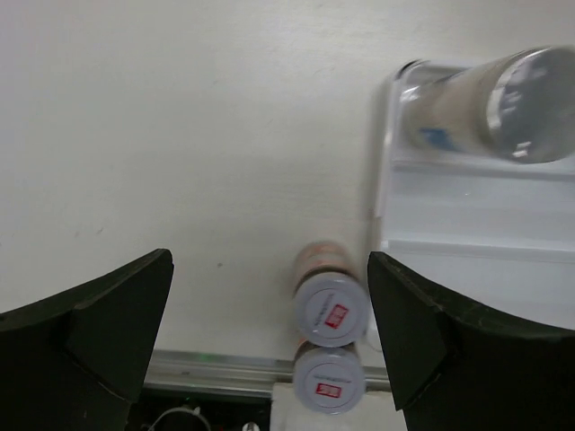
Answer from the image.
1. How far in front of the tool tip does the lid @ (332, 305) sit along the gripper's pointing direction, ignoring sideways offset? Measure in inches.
Roughly 1.6 inches ahead of the tips.
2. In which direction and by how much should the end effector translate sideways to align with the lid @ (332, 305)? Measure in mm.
Just about 46 millimetres to the right.
